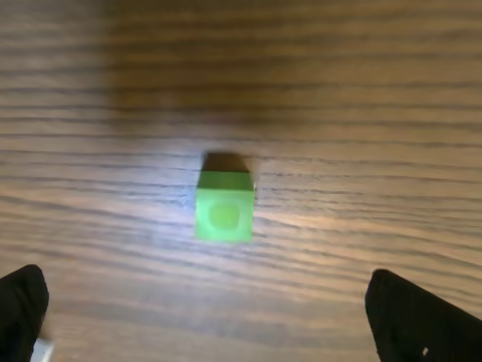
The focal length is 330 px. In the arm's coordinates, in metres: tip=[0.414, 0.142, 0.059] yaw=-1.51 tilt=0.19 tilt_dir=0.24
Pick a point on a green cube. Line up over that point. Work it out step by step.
Green cube: pixel (224, 207)
Spot straight below the gripper: (211, 217)
Gap right in the picture: about 0.005 m
Gap up in the picture: about 0.005 m
Picture right, in the arm's axes = (cos(yaw), sin(yaw)) = (cos(-1.51), sin(-1.51)) = (0.061, -0.998)
Picture up, in the arm's axes = (-sin(yaw), cos(yaw)) = (0.998, 0.061)
Move = gap right * picture right + gap up * picture up = 0.005 * (0.061, -0.998) + 0.005 * (0.998, 0.061) = (0.005, -0.005) m
Target = tip + move = (0.414, 0.142) + (0.005, -0.005) = (0.419, 0.137) m
Length of the move = sqrt(0.005^2 + (-0.005)^2) = 0.007 m
Lined up to begin with (within 0.02 m)? 0.007 < 0.02, so yes
